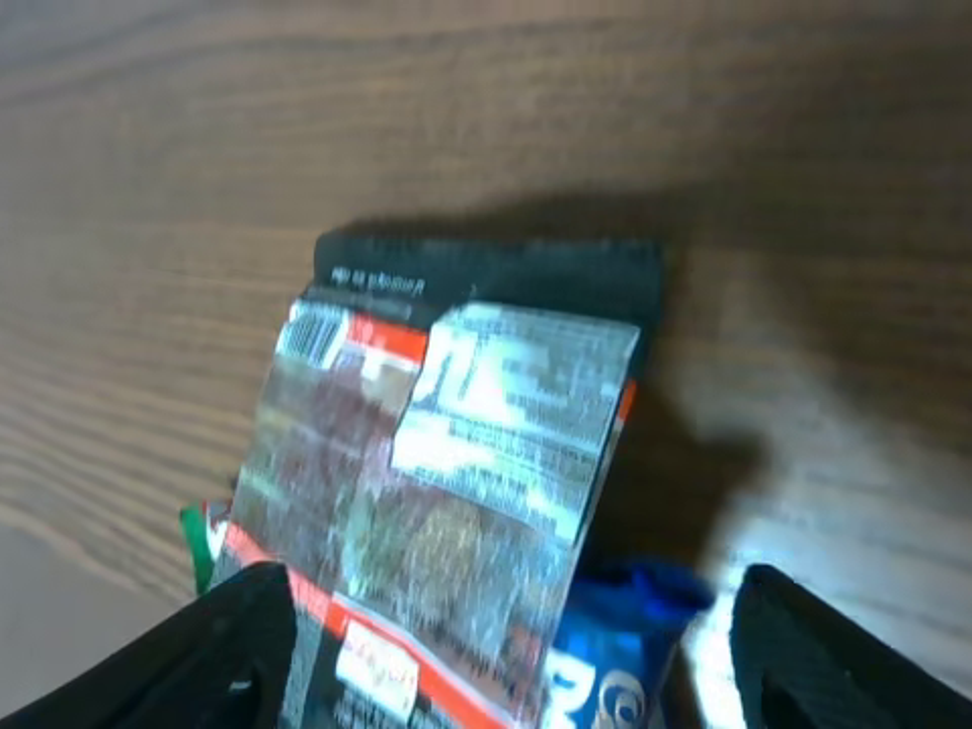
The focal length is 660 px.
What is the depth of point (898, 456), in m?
0.13
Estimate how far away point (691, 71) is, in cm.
14.2
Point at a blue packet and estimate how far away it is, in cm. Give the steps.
Position in the image: (614, 649)
Endpoints: (559, 630), (669, 665)
Size in the image = sqrt((669 - 559)^2 + (665 - 630)^2) = 115 px
True size: about 2.2 cm
Distance from the camera = focal length * true size / size in the image = 660 * 2.2 / 115 = 12.6 cm
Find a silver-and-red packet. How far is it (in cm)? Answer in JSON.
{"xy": [442, 466], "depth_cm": 13.9}
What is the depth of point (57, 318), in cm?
27.1
